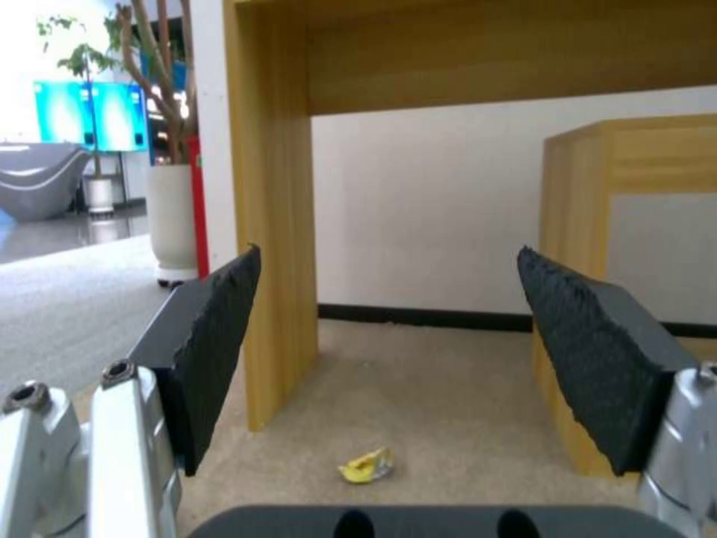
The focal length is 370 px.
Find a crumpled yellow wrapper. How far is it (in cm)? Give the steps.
Location: (367, 465)
Edges: (344, 478), (393, 457)
Span in pixels = √((393 − 344)² + (478 − 457)²) = 53 px
True span ≈ 11.0 cm
Depth = focal length × true span ÷ span in pixels = 370 × 11.0 ÷ 53 = 76.8 cm
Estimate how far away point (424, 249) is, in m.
1.412
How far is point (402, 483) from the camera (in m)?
0.735
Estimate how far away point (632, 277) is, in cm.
126.7
